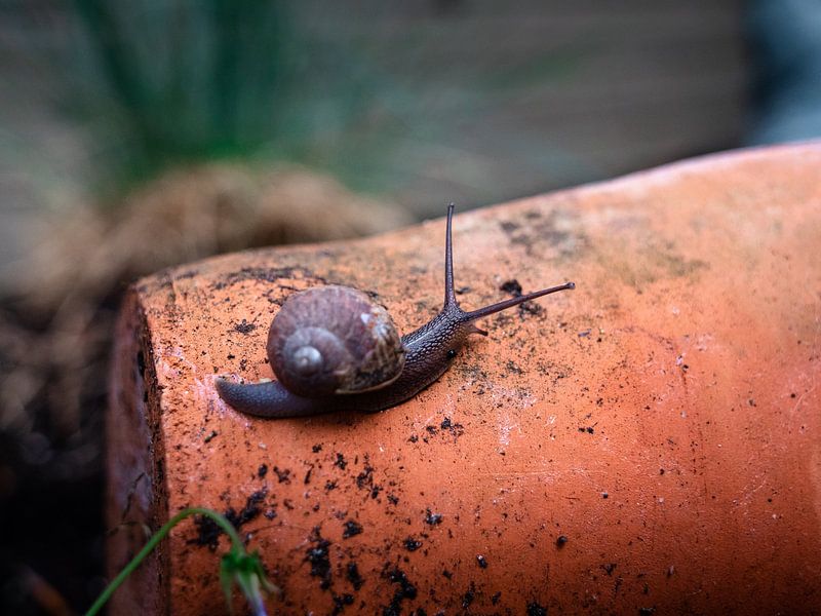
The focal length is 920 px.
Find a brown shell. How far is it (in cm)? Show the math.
Location: (334, 343)
Endpoints: (268, 337), (404, 350)
Size in the image = √((404 - 268)² + (350 - 337)²) = 137 px
True size ≈ 2.5 cm
Depth = focal length · true size / size in the image = 920 · 2.5 / 137 = 16.8 cm
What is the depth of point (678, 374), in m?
0.185
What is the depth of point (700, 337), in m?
0.190
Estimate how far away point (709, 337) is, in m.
0.190
